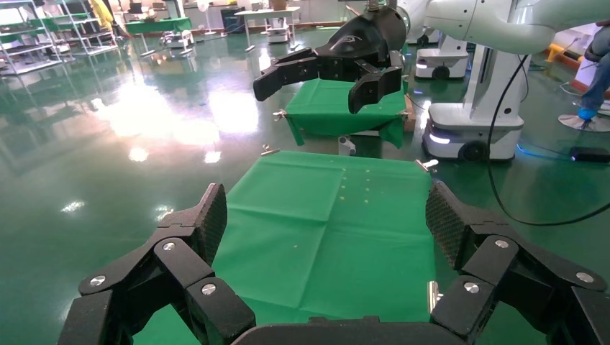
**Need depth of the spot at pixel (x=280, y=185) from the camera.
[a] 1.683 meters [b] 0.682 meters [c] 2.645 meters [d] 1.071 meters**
d

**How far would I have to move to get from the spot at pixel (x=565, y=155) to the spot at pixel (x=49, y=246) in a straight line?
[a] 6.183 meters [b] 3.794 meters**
b

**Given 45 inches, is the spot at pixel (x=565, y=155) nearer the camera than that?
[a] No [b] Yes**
a

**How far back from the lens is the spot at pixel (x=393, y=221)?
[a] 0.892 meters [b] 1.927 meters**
a

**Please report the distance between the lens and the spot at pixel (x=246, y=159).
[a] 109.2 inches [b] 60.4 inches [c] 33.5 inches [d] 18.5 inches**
a

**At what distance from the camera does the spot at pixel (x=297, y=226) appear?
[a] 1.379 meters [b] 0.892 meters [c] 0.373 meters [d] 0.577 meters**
b

